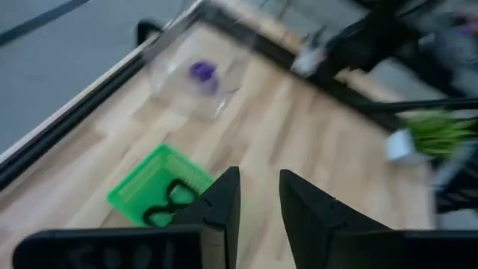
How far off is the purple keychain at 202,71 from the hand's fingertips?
44.8 cm
